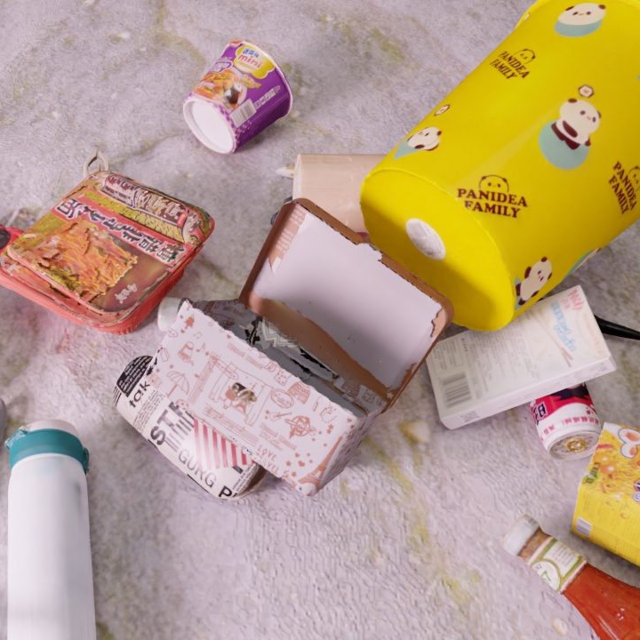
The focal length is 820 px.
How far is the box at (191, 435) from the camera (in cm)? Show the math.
Endpoints: (123, 370), (246, 494)
Physical size ≈ 15.8 cm
Size in the image = √((246 - 123)² + (494 - 370)²) = 175 px
Distance = focal length · physical size / size in the image = 820 · 15.8 / 175 = 74.0 cm
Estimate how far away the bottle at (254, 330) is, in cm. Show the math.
Endpoints: (155, 323), (330, 368)
Physical size ≈ 17.9 cm
Size in the image = √((330 - 155)² + (368 - 323)²) = 181 px
Distance = focal length · physical size / size in the image = 820 · 17.9 / 181 = 81.1 cm
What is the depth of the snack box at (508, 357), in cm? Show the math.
Endpoints: (434, 392), (599, 326)
Physical size ≈ 16.2 cm
Size in the image = √((599 - 434)² + (392 - 326)²) = 178 px
Distance = focal length · physical size / size in the image = 820 · 16.2 / 178 = 74.6 cm
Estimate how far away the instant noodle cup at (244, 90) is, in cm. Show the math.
Endpoints: (273, 59), (205, 147)
Physical size ≈ 13.4 cm
Size in the image = √((273 - 205)² + (147 - 59)²) = 111 px
Distance = focal length · physical size / size in the image = 820 · 13.4 / 111 = 99.0 cm
